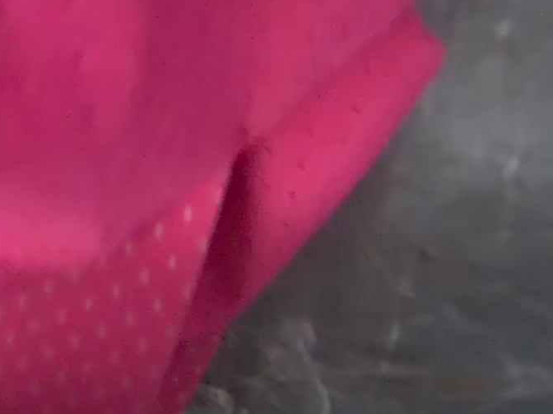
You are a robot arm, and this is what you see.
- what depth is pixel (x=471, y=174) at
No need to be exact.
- Around 11 centimetres.
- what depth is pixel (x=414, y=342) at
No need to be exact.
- Around 11 centimetres.
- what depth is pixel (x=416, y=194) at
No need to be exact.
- Around 11 centimetres.
